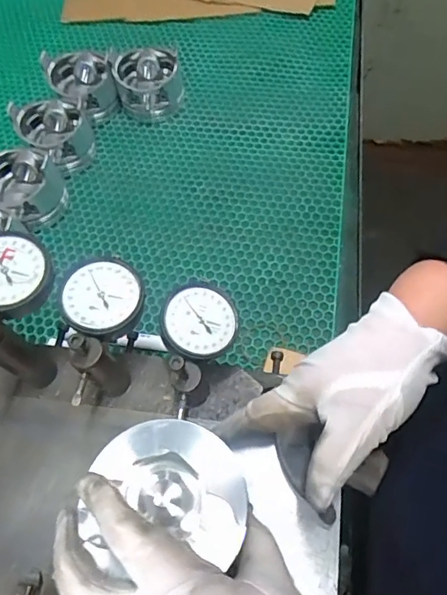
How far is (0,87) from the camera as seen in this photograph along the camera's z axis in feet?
2.402

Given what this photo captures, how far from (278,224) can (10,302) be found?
0.367 m

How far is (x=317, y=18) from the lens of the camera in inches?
32.73

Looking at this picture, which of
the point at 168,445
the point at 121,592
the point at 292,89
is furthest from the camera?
the point at 292,89

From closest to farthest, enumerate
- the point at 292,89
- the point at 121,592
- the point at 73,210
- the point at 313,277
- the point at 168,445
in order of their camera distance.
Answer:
the point at 121,592
the point at 168,445
the point at 313,277
the point at 73,210
the point at 292,89

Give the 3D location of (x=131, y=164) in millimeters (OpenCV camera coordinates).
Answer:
(-125, -181, 653)

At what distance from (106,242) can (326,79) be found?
0.436m

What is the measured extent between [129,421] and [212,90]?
1.822 ft

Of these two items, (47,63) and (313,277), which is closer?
(313,277)

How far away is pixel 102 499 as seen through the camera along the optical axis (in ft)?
0.781

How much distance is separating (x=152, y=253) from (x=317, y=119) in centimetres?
31.8

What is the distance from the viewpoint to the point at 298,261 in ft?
1.851

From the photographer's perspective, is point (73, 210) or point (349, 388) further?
point (73, 210)

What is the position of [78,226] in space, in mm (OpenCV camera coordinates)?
(-183, -90, 605)

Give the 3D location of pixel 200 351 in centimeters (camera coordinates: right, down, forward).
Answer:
(-1.6, 3.7, 32.5)

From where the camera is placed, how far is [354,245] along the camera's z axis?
0.572 m

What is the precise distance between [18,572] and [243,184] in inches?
18.85

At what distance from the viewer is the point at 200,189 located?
2.039 ft

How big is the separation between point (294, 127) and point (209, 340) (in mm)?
458

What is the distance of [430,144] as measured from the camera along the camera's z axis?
2232mm

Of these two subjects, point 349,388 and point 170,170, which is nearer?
point 349,388

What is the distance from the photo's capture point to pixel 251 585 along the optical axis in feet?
0.751

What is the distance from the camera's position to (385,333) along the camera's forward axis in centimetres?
26.9
